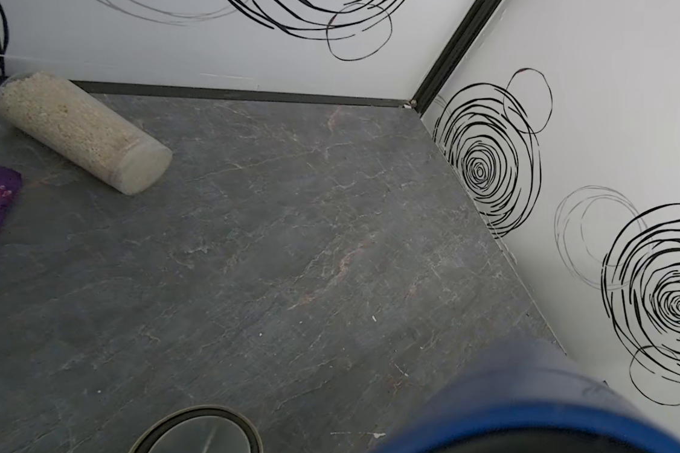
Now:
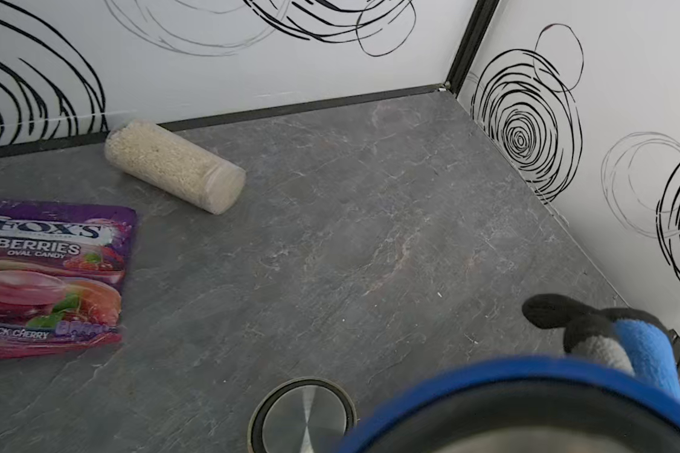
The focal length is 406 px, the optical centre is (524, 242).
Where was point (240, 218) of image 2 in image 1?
[155, 202]
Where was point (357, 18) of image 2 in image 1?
[330, 18]
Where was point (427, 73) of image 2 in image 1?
[394, 87]
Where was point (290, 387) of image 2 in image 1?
[187, 416]
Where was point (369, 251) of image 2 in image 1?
[302, 261]
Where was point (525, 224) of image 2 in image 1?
[473, 256]
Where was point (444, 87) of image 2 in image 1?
[409, 104]
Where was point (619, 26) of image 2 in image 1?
[590, 84]
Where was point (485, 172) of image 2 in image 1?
[439, 197]
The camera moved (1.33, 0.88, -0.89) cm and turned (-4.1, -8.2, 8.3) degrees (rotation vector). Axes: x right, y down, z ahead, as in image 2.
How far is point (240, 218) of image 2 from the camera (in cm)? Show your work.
In image 1: (155, 202)
Lens distortion: small
With the camera's turn undone = (155, 202) rotated by (4.1, 8.2, -8.3) degrees = (244, 223)
Parallax in y = 223 - 218 = 5 px, too small to triangulate
Depth ~ 54.3 cm
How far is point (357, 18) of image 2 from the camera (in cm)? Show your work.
In image 1: (330, 18)
Lens distortion: small, but non-square pixels can throw off triangulation
Depth ~ 68.3 cm
